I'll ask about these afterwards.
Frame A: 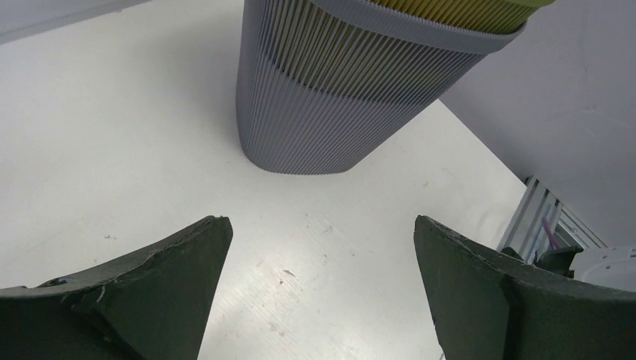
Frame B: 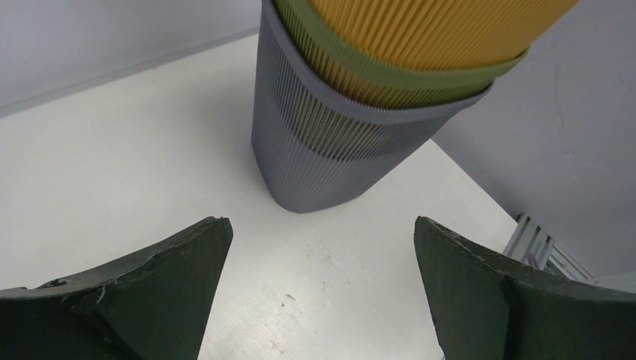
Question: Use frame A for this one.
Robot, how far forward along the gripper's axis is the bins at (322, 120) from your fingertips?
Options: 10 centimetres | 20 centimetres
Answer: 20 centimetres

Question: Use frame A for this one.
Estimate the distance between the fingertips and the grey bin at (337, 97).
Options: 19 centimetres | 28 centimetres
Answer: 19 centimetres

